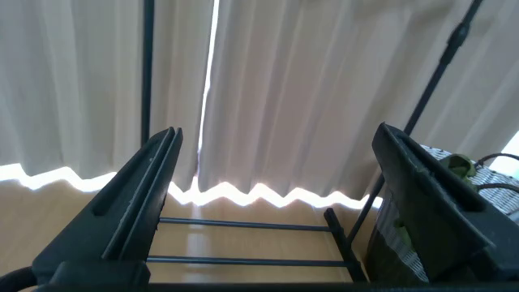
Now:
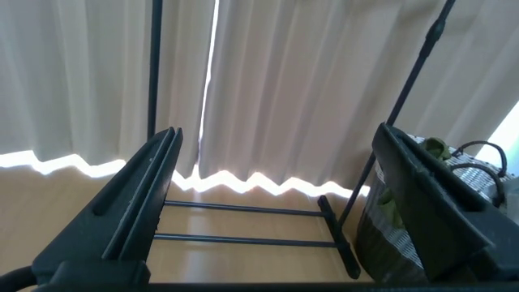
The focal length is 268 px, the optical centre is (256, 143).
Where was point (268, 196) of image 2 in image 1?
[272, 209]
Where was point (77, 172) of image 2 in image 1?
[68, 186]
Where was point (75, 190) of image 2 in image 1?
[64, 206]
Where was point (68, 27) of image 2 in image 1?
[55, 33]
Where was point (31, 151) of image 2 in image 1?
[18, 164]
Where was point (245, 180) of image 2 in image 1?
[247, 192]
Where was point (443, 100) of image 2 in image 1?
[458, 107]
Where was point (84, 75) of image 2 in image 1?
[74, 84]
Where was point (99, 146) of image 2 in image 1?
[91, 157]
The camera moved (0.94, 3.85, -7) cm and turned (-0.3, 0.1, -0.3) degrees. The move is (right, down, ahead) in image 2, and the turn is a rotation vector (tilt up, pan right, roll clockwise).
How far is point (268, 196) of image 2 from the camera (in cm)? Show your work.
In image 1: (272, 209)
Lens distortion: small
Corrected for the turn = (272, 209) rotated by (0.3, -0.1, 0.3) degrees = (271, 208)
Shift in y = 208 - 196 = 12 px
Pixels from centre = 208 - 143 = 65 px
Depth = (focal length × move down - pixels from centre × move ahead) / shift = (268 × 3.85 - 65 × (-7)) / 12 = (1031.8 - (-455)) / 12 = 1486.8 / 12 = 123.9 cm
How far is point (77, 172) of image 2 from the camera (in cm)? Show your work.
In image 1: (68, 186)
Lens distortion: small
Corrected for the turn = (68, 186) rotated by (0.3, -0.1, 0.3) degrees = (67, 184)
Shift in y = 184 - 172 = 12 px
Pixels from centre = 184 - 143 = 41 px
Depth = (focal length × move down - pixels from centre × move ahead) / shift = (268 × 3.85 - 41 × (-7)) / 12 = (1031.8 - (-287)) / 12 = 1318.8 / 12 = 109.9 cm
